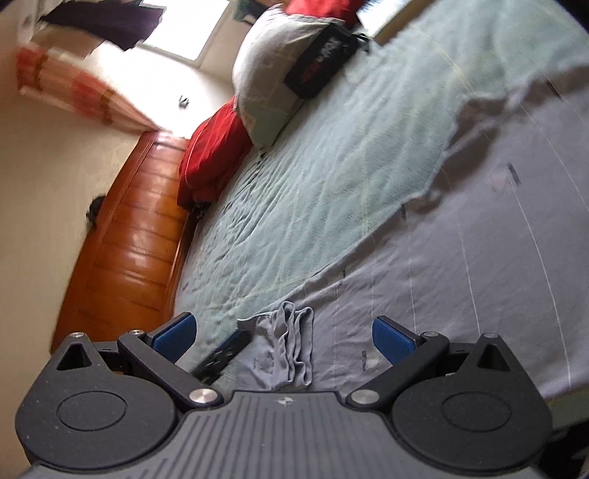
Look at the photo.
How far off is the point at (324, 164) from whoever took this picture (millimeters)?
406
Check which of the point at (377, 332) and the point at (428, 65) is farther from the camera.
point at (428, 65)
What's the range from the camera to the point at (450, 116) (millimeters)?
208
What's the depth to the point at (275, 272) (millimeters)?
422
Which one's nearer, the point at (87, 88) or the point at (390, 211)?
point at (390, 211)
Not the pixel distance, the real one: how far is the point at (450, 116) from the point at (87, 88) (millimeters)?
1964
